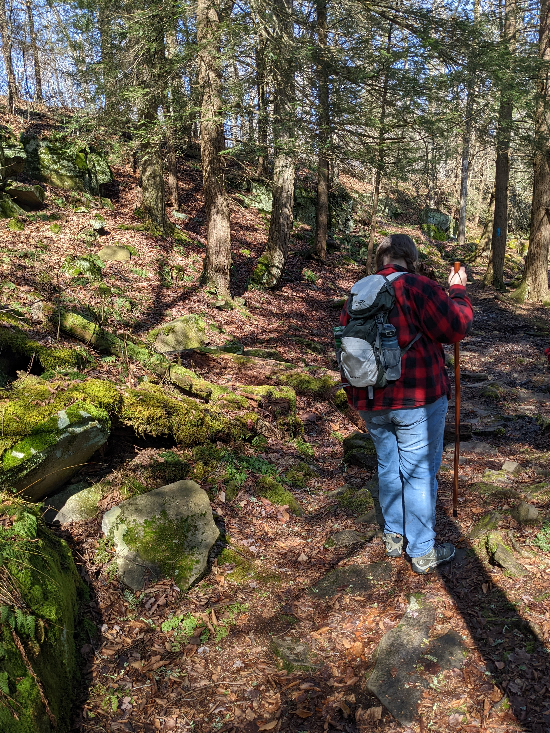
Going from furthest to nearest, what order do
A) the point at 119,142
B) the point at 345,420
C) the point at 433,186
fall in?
1. the point at 433,186
2. the point at 119,142
3. the point at 345,420

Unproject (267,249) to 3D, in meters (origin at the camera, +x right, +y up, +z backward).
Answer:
(-0.24, 3.48, -14.48)

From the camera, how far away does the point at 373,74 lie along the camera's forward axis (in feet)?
26.1

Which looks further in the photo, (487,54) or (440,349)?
(487,54)

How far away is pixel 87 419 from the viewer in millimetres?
3795

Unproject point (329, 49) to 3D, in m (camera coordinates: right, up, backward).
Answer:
(0.89, 5.23, -8.08)

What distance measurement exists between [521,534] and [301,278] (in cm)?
1347

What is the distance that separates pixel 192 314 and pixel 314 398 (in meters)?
3.71

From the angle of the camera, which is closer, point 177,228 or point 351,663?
point 351,663

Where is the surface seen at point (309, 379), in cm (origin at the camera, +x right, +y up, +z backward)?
(53, -21, -761)

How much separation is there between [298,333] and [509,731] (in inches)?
386

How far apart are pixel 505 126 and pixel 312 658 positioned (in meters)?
12.4

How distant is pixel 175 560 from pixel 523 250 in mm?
28191

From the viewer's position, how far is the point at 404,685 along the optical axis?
2623 millimetres

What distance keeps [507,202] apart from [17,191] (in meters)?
15.5

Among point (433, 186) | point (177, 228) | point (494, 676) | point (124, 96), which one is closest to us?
point (494, 676)

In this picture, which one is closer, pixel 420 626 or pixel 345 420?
pixel 420 626

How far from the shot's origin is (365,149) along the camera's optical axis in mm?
8994

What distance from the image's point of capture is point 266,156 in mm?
15632

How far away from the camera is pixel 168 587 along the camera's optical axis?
3474 mm

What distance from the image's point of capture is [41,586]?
2.69 m

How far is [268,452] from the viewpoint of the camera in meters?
5.52

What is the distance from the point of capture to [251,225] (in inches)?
731
